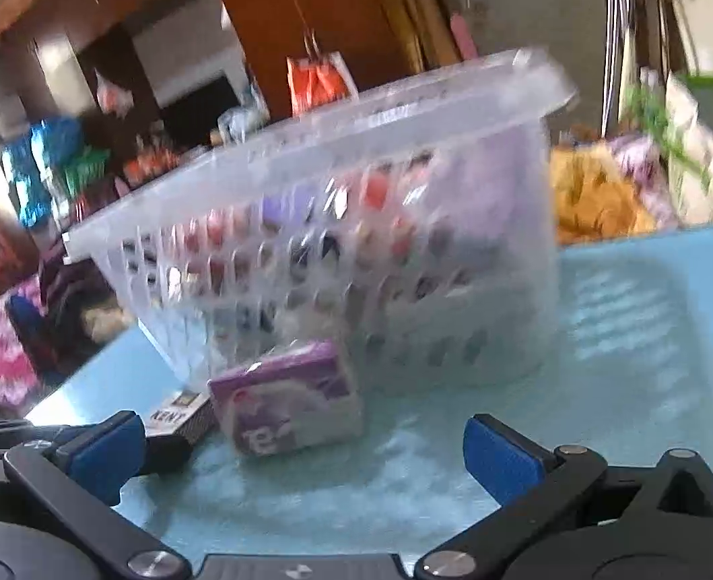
Of point (619, 22) and point (40, 393), which lies nearer to the camera?
Answer: point (40, 393)
Tell me the distance from the camera to point (425, 48). In inches, please. Leave out the unit.
Answer: 92.0
Which one's nearer, point (363, 238) or point (654, 269)?
Answer: point (363, 238)
Camera-wise, point (218, 330) or point (308, 248), which is closer?
Answer: point (308, 248)
What is the distance between point (308, 248) and point (425, 48), measured point to point in inches? Leave out the unit.
Answer: 97.8
how far apart point (218, 330) and point (619, 22)
In inches, please. Leave out the unit.
Answer: 68.7
